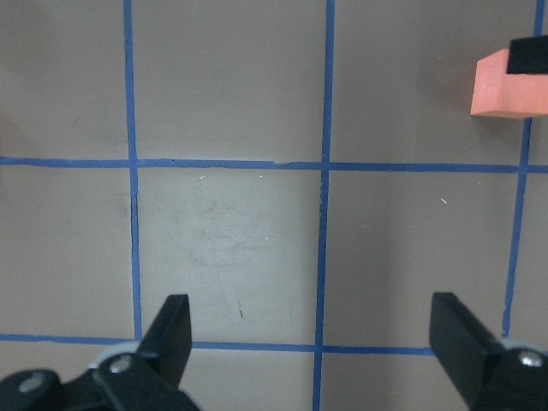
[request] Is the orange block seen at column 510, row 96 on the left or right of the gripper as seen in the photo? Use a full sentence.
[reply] Horizontally, the orange block seen at column 510, row 96 is offset from the gripper to the right.
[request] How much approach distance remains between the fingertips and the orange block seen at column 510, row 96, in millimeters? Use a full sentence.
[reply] The fingertips would come level with the orange block seen at column 510, row 96 after a forward move of 290mm.
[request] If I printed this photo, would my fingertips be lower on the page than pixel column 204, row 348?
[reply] No.
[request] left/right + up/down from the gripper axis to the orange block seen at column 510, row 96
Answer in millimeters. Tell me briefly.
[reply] It's 223mm to the right and 95mm up.
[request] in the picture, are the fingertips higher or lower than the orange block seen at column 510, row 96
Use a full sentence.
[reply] In the picture, the fingertips appear lower than the orange block seen at column 510, row 96.
